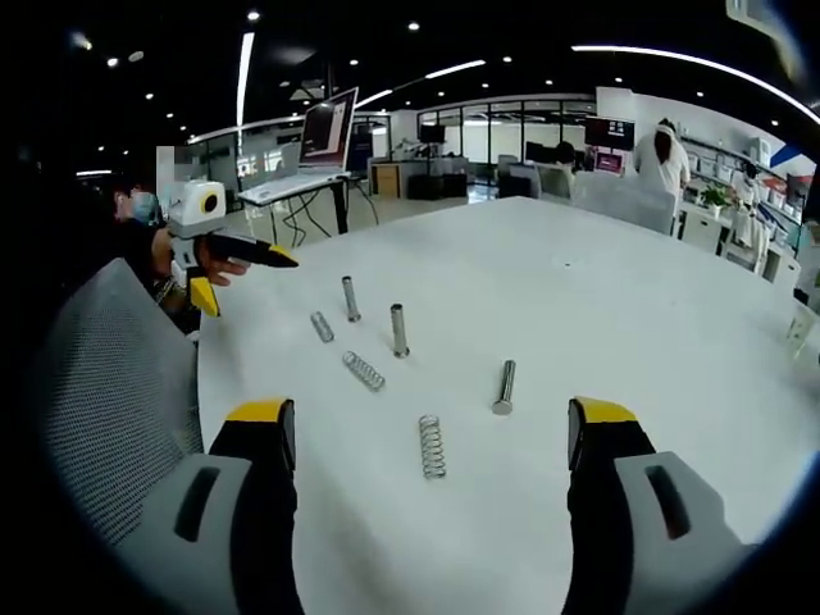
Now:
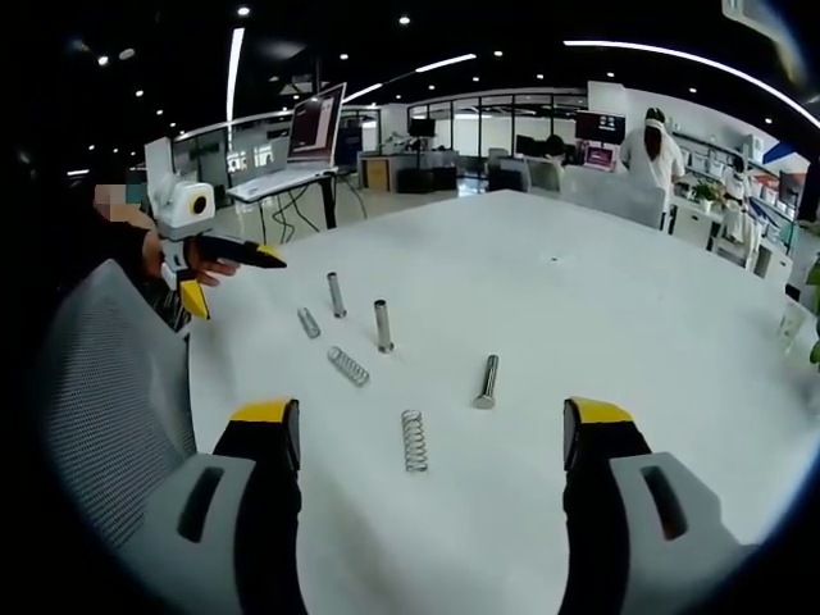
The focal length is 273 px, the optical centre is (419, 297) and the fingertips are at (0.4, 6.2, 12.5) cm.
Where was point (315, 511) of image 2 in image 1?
[317, 515]
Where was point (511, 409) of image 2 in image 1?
[528, 414]
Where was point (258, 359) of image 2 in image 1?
[269, 360]
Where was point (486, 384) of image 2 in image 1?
[503, 390]
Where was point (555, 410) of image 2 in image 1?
[562, 412]
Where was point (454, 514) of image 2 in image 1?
[471, 520]
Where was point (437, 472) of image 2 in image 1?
[454, 478]
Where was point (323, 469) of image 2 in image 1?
[324, 471]
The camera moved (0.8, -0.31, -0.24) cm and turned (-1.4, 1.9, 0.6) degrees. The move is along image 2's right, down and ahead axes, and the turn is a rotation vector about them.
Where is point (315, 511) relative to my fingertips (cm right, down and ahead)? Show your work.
Match in image 1: (317, 515)
Lens distortion: too large to triangulate
Depth by eye ~ 13.7 cm
Right of the camera ~ -7.3 cm
Down from the camera ~ 15.2 cm
From the fingertips = (right, down, depth) - fingertips = (-7.3, 15.2, 13.7) - (0.4, 6.2, 12.5) = (-7.7, 9.0, 1.2) cm
Between the fingers? no
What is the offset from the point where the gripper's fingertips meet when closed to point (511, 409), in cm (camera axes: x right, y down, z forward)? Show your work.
Match in image 1: (528, 414)
Lens distortion: too large to triangulate
Depth by eye ~ 22.4 cm
Right of the camera ~ 8.5 cm
Down from the camera ~ 10.3 cm
From the fingertips = (right, down, depth) - fingertips = (8.5, 10.3, 22.4) - (0.4, 6.2, 12.5) = (8.1, 4.1, 9.9) cm
Between the fingers? no
